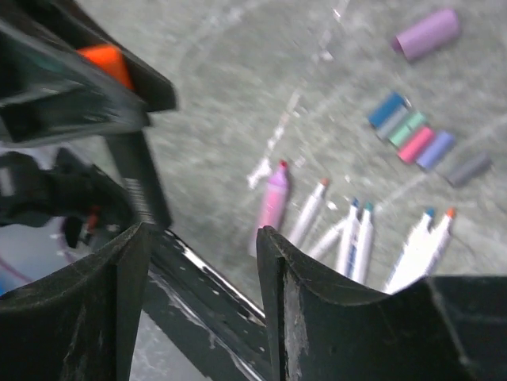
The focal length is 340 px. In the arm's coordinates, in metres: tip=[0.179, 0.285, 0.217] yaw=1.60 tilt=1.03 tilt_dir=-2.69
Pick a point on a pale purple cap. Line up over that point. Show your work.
Pale purple cap: at (436, 31)
Spot straight below the gripper: (341, 213)
Gap right in the image ≈ 0.079 m
Gap up in the image ≈ 0.142 m
Image right, in the arm's axes = (cos(yaw), sin(yaw)) = (cos(1.60), sin(1.60)) = (-0.029, 1.000)
Image up, in the arm's axes = (-sin(yaw), cos(yaw)) = (-1.000, -0.029)
Move = gap right · image right + gap up · image up = 0.079 · (-0.029, 1.000) + 0.142 · (-1.000, -0.029) = (-0.144, 0.075) m
Target = tip + move = (0.179, 0.285) + (-0.144, 0.075) = (0.035, 0.360) m
Distance to move = √((-0.144)² + 0.075²) = 0.162 m
Already lined up (within 0.02 m)? 0.162 ≥ 0.02, so no
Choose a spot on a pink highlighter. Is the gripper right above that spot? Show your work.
Pink highlighter: at (276, 192)
Spot straight below the gripper: (341, 213)
Gap right in the image ≈ -0.058 m
Gap up in the image ≈ 0.021 m
Image right, in the arm's axes = (cos(yaw), sin(yaw)) = (cos(1.60), sin(1.60)) = (-0.029, 1.000)
Image up, in the arm's axes = (-sin(yaw), cos(yaw)) = (-1.000, -0.029)
Move = gap right · image right + gap up · image up = -0.058 · (-0.029, 1.000) + 0.021 · (-1.000, -0.029) = (-0.019, -0.059) m
Target = tip + move = (0.179, 0.285) + (-0.019, -0.059) = (0.160, 0.226) m
Distance to move = √((-0.019)² + (-0.059)²) = 0.062 m
Lined up (within 0.02 m)? 0.062 ≥ 0.02, so no
